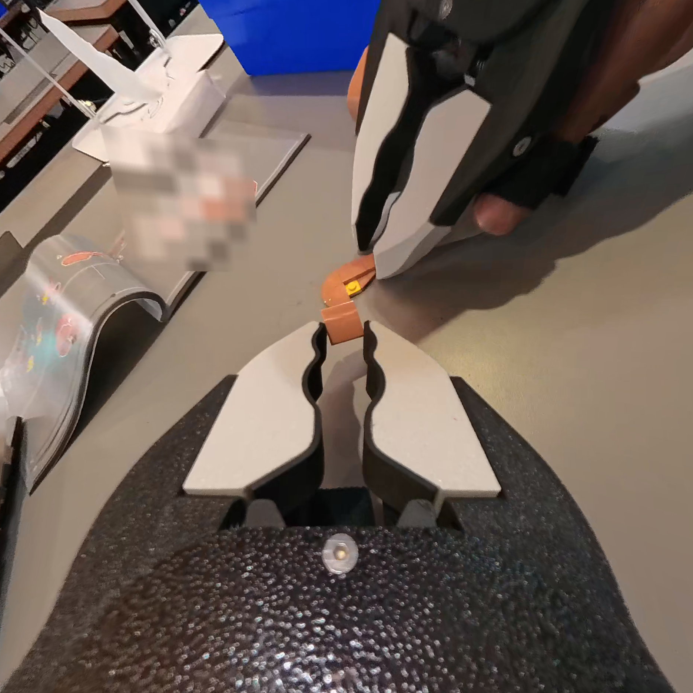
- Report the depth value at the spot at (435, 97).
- 12.8 centimetres
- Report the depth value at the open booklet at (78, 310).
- 20.3 centimetres
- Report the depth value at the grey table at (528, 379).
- 13.5 centimetres
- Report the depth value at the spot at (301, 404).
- 8.3 centimetres
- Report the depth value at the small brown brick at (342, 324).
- 13.4 centimetres
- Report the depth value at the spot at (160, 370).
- 21.1 centimetres
